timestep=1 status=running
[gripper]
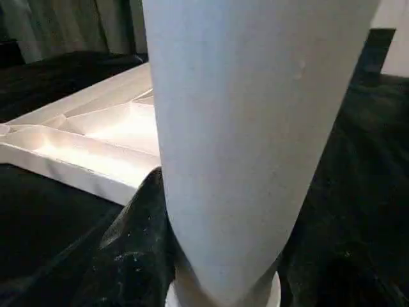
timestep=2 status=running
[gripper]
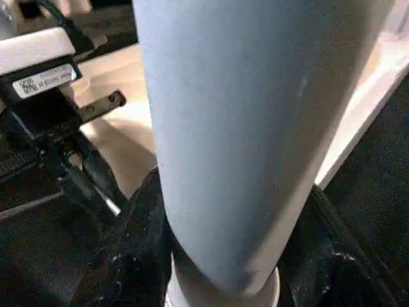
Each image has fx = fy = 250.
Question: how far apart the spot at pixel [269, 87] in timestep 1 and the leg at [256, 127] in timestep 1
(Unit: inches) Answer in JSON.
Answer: {"estimate_in": 0.3}

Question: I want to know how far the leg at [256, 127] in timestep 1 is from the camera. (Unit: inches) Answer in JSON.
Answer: {"estimate_in": 1.9}

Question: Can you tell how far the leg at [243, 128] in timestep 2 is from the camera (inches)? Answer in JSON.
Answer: {"estimate_in": 1.8}

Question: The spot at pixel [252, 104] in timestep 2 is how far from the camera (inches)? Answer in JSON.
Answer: {"estimate_in": 1.7}

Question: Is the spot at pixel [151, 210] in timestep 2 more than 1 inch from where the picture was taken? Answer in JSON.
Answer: {"estimate": true}

